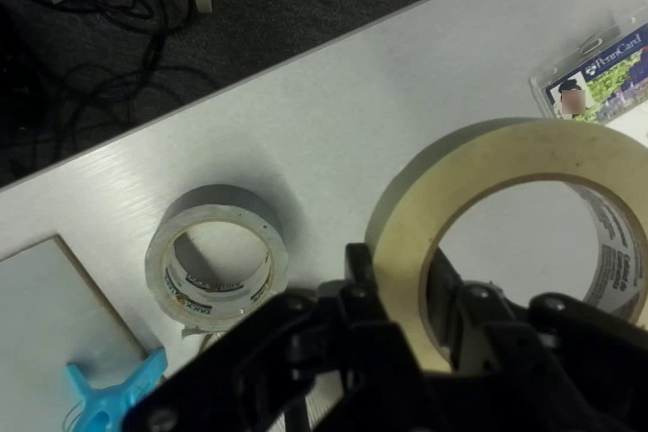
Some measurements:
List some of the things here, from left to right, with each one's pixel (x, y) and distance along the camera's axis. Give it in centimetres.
- black cable: [60, 131]; 103.8 cm
- blue plastic object: [104, 410]; 32.8 cm
- gray duct tape roll: [202, 306]; 34.5 cm

